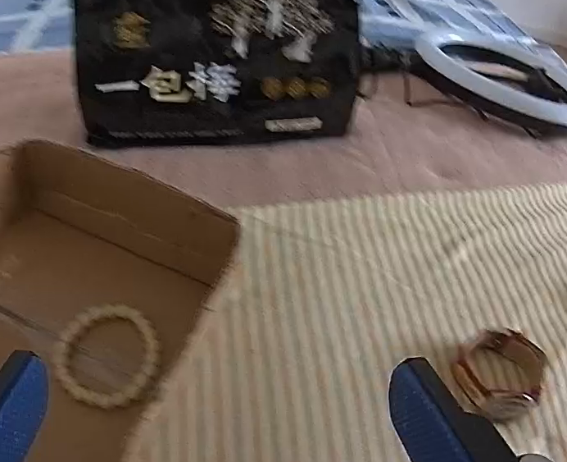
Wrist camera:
| distance camera to the spot at (x=142, y=367) | 0.253 m |
| distance camera to the spot at (x=467, y=370) | 0.270 m |
| distance camera to the spot at (x=251, y=75) | 0.394 m |
| distance camera to the spot at (x=255, y=304) | 0.303 m |
| distance camera to the spot at (x=20, y=213) | 0.309 m |
